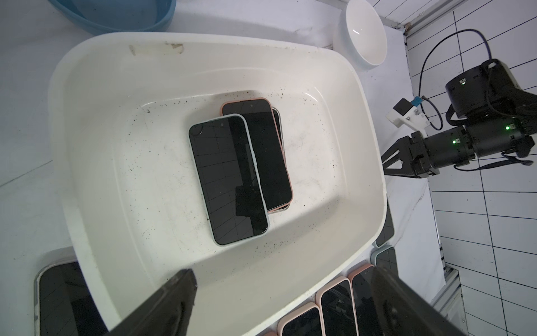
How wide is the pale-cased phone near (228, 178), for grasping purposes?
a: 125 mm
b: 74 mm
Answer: b
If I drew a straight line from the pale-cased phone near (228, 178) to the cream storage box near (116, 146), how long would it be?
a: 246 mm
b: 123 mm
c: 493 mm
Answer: b
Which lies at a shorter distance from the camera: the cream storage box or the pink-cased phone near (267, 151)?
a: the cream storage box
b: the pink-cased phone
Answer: a
